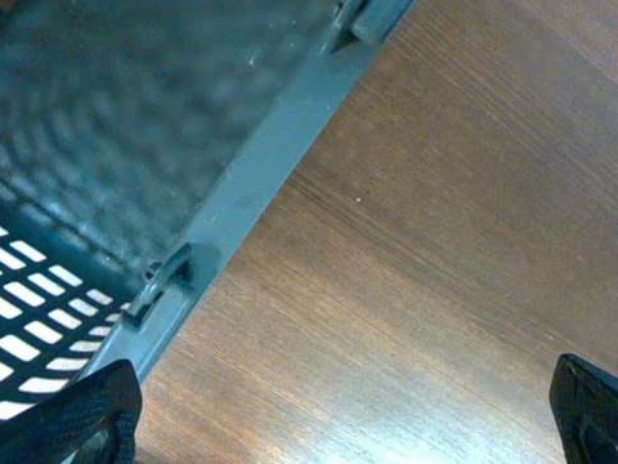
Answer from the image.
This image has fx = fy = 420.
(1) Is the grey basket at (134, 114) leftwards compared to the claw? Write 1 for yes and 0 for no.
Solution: 1
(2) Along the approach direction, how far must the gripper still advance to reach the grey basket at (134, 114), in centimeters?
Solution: 29.3 cm
